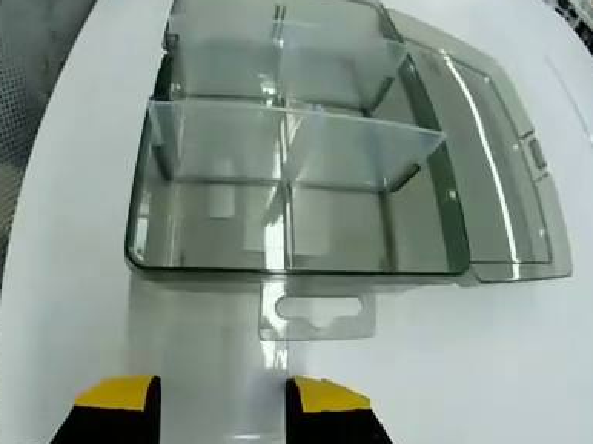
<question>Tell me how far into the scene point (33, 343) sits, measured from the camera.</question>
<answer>It's roughly 3.9 inches from the lens.</answer>
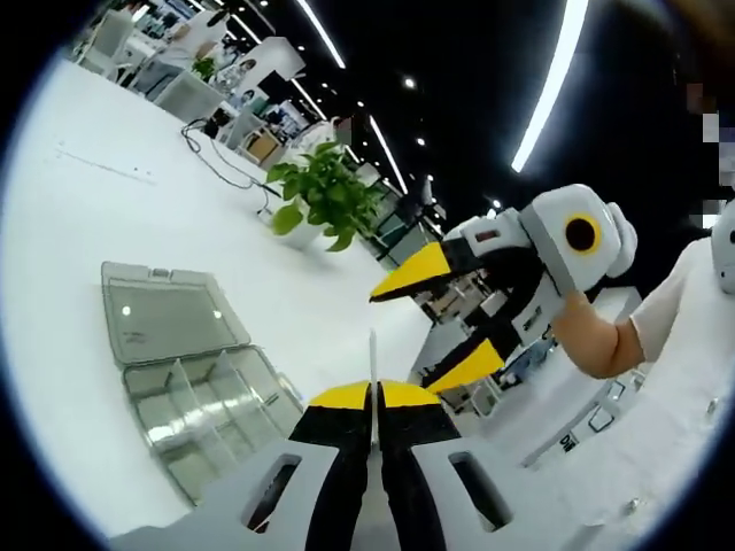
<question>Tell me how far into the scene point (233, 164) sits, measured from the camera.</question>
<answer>It's roughly 30.5 inches from the lens.</answer>
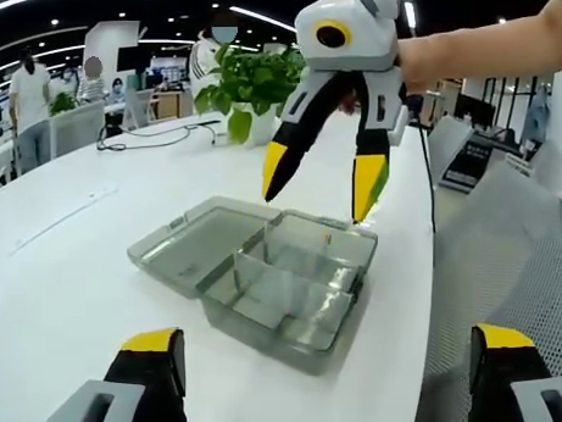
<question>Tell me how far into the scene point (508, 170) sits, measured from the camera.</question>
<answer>It's roughly 9.6 inches from the lens.</answer>
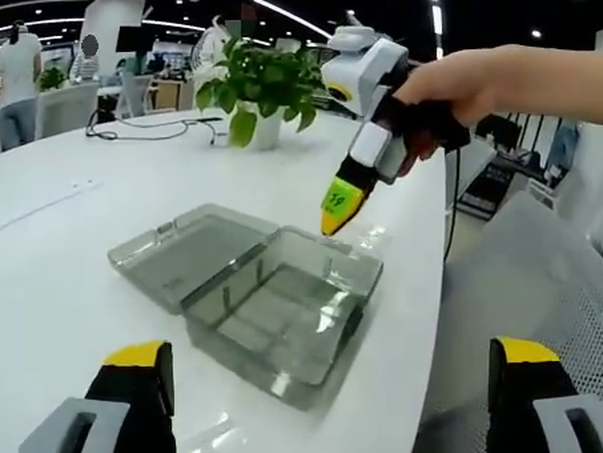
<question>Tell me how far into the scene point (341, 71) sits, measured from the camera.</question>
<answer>It's roughly 8.9 inches from the lens.</answer>
